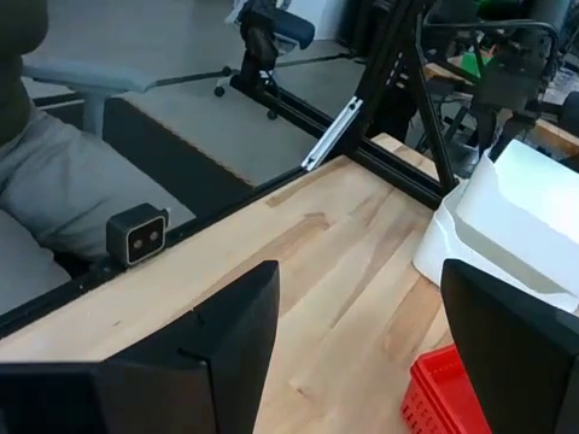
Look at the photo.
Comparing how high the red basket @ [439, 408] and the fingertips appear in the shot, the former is lower.
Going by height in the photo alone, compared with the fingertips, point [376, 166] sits higher.
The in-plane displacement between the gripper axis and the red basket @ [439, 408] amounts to 72 millimeters to the right and 194 millimeters down.
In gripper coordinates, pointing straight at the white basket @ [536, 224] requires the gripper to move down.
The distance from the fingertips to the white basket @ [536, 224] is 366 millimeters.
